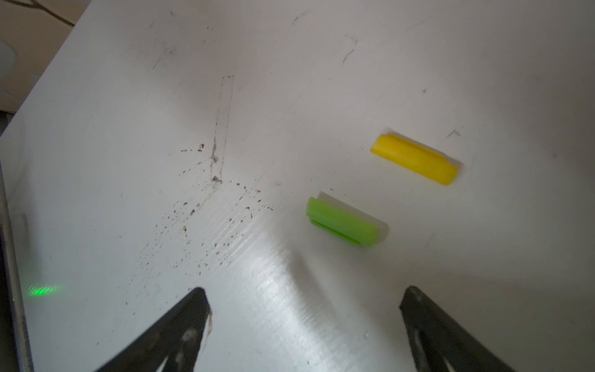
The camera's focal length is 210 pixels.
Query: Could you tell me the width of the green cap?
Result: 0.014 meters
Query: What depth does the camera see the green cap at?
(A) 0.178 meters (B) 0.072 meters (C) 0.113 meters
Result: C
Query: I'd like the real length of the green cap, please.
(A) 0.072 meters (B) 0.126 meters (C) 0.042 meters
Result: C
